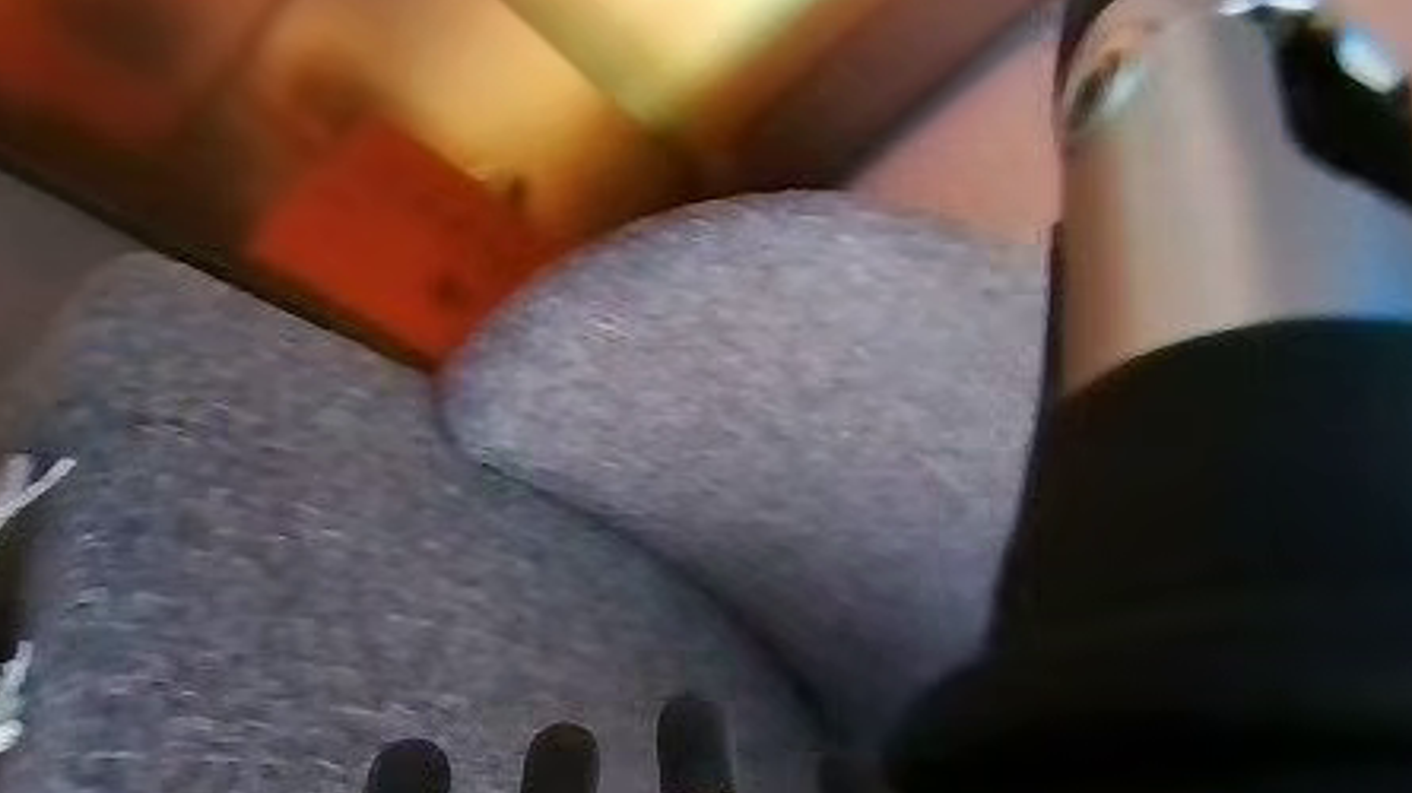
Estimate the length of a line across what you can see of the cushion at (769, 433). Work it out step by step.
True size: about 27.6 cm
Edges: (674, 559), (929, 222)
Size in pixels = sqrt((929 - 674)^2 + (559 - 222)^2) = 423 px
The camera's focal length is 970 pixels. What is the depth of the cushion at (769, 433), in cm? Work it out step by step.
Distance from the camera = focal length * true size / size in pixels = 970 * 27.6 / 423 = 63.3 cm
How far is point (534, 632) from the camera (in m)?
0.532
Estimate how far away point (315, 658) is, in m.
0.416
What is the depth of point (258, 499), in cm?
44.0
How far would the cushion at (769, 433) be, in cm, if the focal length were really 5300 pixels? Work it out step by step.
Distance from the camera = focal length * true size / size in pixels = 5300 * 27.6 / 423 = 345.8 cm
